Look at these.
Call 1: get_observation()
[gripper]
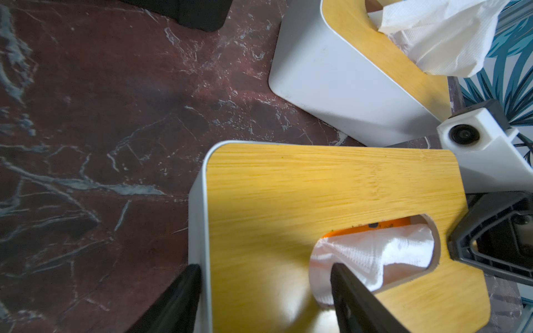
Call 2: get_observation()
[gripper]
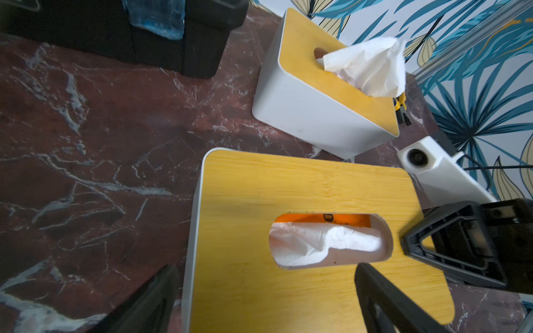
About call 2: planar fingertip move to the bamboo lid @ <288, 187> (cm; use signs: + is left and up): (-1.8, 0.6)
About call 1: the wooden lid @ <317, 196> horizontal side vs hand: right
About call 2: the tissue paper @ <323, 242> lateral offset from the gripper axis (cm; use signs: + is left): -4.4
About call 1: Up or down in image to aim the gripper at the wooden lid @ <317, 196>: up
